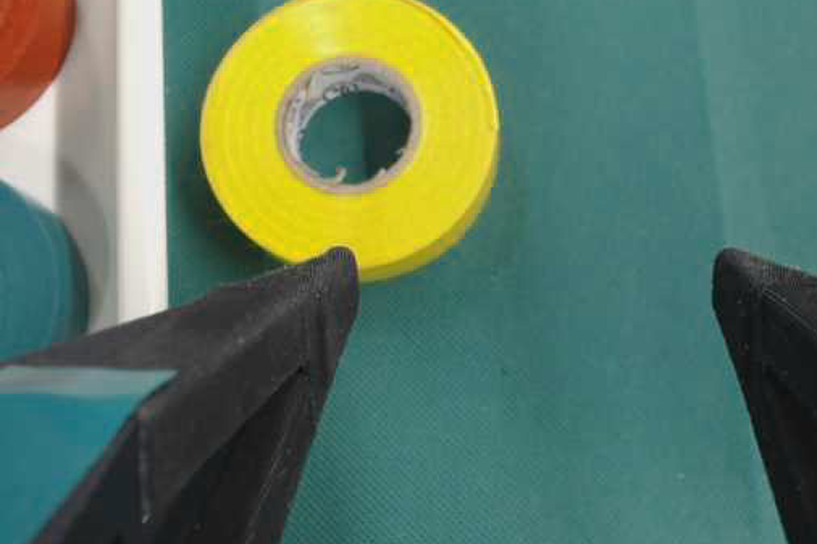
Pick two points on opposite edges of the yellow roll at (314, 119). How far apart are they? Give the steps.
True span ≈ 7.4 cm
Edges: (206, 93), (495, 165)
Span in pixels = √((495 - 206)² + (165 - 93)²) = 298 px
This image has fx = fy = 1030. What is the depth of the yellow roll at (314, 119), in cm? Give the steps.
Distance = focal length · true span / span in pixels = 1030 · 7.4 / 298 = 25.6 cm
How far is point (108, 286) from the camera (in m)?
0.258
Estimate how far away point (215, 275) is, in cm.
26.2
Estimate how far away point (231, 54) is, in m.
0.258
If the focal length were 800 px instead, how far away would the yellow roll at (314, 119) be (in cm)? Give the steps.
Distance = focal length · true span / span in pixels = 800 · 7.4 / 298 = 19.9 cm
